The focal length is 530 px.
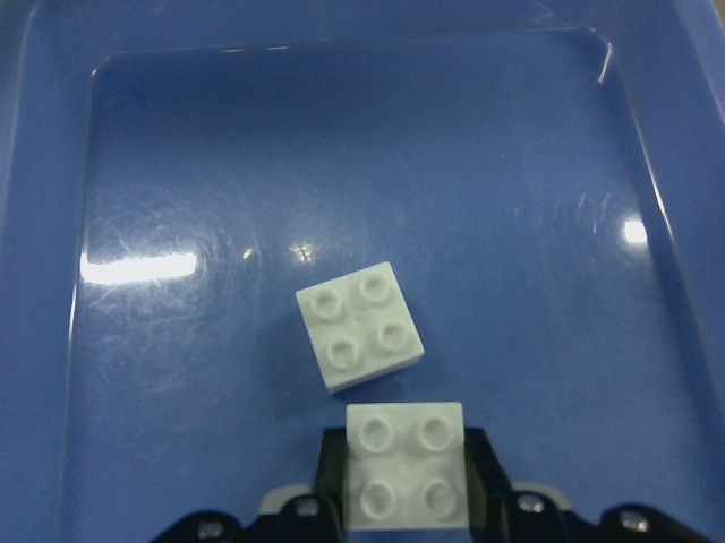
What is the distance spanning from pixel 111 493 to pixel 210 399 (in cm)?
4.1

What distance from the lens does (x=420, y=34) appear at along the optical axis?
22.7cm

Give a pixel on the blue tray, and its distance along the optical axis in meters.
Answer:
[203, 135], 0.209 meters

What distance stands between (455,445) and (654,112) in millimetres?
152

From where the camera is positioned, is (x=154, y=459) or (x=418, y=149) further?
(x=418, y=149)

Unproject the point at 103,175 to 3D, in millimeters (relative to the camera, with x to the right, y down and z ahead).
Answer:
(-100, -37, 202)

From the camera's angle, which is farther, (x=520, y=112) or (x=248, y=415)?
(x=520, y=112)

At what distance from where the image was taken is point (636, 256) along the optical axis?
196mm

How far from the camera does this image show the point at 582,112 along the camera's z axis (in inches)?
8.51

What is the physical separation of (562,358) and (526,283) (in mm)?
29

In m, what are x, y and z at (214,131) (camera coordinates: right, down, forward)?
(-0.060, -0.056, 0.210)

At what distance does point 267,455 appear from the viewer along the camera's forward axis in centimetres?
17.1

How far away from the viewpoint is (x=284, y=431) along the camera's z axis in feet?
0.568

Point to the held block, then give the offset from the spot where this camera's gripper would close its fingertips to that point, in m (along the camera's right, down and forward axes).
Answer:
(406,464), offset (-0.001, -0.005, -0.017)

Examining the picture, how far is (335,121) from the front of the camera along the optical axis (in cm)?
21.2

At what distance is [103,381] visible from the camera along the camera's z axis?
17.7cm

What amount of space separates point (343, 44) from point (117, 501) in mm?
192

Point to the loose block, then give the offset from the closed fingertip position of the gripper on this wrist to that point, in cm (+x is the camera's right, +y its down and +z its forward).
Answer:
[359, 326], offset (-1.3, -4.0, 0.6)

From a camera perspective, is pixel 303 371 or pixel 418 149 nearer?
pixel 303 371

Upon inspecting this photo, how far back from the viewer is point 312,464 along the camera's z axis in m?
0.170
